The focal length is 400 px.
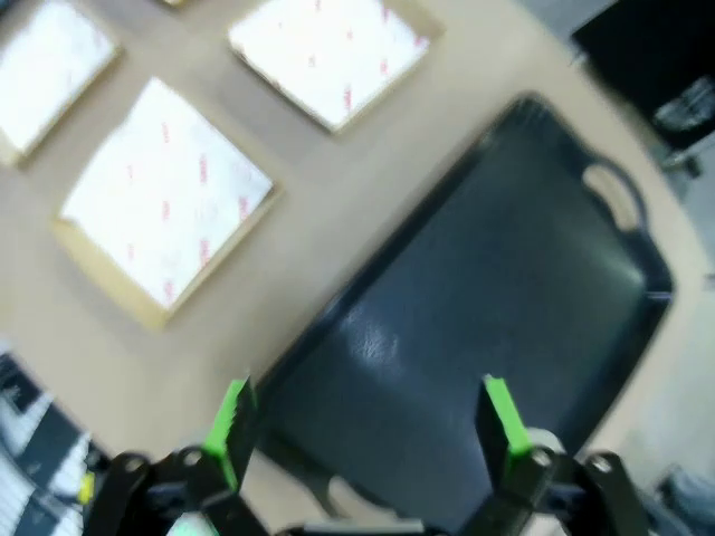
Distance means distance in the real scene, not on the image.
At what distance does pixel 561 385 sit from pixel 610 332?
8.1 centimetres

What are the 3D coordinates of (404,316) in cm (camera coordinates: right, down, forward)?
(3.6, 3.1, 31.7)

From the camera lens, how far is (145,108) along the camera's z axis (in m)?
0.283

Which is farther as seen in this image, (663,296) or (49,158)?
(663,296)

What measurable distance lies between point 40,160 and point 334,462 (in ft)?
1.201

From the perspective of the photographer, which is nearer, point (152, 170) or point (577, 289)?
point (152, 170)

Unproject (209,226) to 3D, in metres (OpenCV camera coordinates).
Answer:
(-0.115, -0.039, 0.295)

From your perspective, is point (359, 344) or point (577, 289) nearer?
point (359, 344)

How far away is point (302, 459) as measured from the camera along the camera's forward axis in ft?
0.983

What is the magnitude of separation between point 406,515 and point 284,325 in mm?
207

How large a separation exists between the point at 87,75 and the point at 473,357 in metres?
0.424

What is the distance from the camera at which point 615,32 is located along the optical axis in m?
0.614

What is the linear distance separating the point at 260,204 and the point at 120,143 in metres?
0.134

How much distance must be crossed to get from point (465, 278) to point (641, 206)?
0.209 meters

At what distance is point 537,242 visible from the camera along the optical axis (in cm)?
34.0

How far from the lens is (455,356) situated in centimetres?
32.6

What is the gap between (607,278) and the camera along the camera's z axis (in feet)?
1.175

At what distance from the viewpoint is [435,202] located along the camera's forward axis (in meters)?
0.317

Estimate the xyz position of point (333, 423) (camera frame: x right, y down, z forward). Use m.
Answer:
(-0.020, 0.118, 0.310)

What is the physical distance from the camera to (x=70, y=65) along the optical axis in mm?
266

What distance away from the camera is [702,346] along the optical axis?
1022 mm
